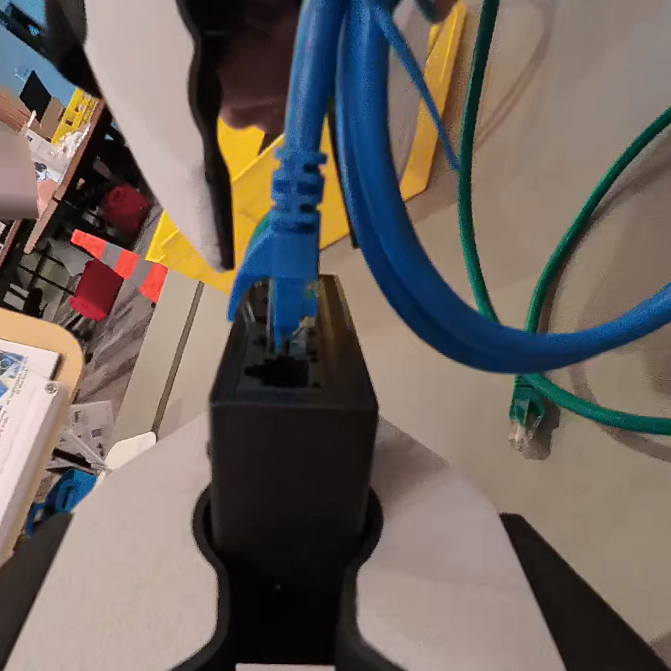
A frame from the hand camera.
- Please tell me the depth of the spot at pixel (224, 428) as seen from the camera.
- 7.4 cm
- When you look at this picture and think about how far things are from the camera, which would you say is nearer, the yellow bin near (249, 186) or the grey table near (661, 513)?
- the grey table
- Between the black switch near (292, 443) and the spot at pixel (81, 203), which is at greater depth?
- the spot at pixel (81, 203)
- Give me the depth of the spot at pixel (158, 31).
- 13.0 cm
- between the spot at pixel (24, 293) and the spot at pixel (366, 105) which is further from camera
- the spot at pixel (24, 293)
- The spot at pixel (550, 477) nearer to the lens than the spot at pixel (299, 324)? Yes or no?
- no
